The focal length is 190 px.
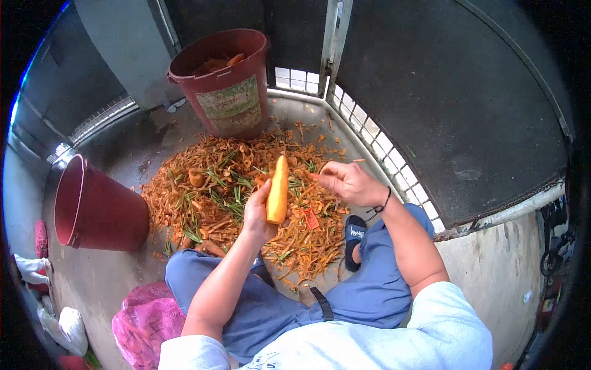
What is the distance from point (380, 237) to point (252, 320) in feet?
1.20

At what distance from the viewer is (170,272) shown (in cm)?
34.7

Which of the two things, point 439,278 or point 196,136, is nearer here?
point 439,278

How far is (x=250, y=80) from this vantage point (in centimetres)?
64.7

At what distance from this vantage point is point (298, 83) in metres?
1.01

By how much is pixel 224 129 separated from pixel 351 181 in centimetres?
74.5

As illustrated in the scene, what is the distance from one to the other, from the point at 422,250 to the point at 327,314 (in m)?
0.26

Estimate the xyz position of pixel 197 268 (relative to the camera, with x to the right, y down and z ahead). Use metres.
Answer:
(-0.224, 0.188, 0.375)

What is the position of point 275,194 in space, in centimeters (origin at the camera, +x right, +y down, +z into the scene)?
(-3.5, 1.3, 38.1)

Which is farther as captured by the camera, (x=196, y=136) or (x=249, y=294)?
(x=196, y=136)

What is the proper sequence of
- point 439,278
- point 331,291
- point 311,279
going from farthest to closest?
point 311,279
point 331,291
point 439,278

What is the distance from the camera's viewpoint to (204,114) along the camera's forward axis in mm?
740

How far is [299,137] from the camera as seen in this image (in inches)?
40.46

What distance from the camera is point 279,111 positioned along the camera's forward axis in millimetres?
1102

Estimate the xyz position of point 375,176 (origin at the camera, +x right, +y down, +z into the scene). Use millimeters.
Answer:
(441, -59, 938)

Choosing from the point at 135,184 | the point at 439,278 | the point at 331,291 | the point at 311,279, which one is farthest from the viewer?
the point at 135,184

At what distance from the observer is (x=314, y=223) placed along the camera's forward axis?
31.87 inches

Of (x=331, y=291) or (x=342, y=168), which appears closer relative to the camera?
(x=342, y=168)

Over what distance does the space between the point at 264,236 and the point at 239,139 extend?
68.8 centimetres

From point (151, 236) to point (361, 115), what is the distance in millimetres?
1480

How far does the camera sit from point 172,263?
1.170ft

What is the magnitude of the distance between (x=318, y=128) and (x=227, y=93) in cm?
58.4

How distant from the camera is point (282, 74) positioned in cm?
100.7
